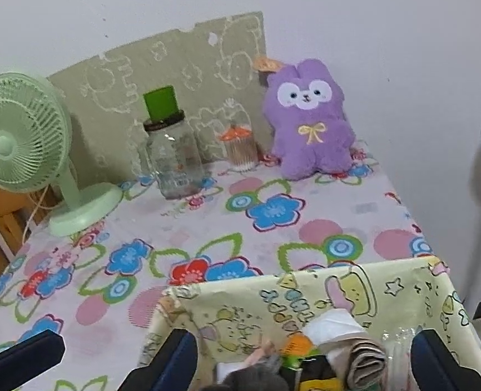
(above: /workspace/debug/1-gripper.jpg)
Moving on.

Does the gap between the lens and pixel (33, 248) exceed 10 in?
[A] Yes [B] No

A

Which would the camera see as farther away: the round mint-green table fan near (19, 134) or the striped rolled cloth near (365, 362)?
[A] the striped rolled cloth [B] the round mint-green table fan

B

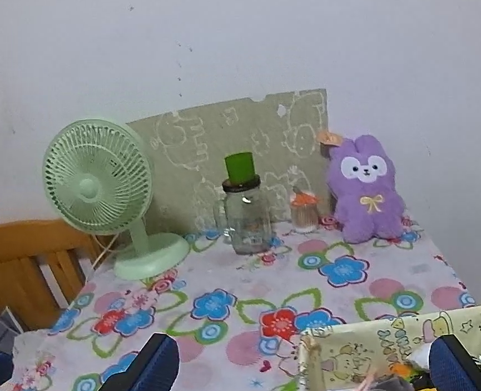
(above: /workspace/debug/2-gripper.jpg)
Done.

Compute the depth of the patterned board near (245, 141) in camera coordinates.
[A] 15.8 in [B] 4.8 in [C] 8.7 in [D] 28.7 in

D

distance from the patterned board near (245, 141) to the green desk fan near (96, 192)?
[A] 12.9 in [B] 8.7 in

A

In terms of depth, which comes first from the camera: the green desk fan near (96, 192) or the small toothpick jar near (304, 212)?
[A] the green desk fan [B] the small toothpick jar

A

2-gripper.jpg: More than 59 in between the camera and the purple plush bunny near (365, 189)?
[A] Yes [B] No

B

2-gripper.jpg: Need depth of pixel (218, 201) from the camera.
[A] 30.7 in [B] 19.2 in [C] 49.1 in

A

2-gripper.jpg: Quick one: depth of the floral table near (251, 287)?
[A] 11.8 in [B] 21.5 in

B

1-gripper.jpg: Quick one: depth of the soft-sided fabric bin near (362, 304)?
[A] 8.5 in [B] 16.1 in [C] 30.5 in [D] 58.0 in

A

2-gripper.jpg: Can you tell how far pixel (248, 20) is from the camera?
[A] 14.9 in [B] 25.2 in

B

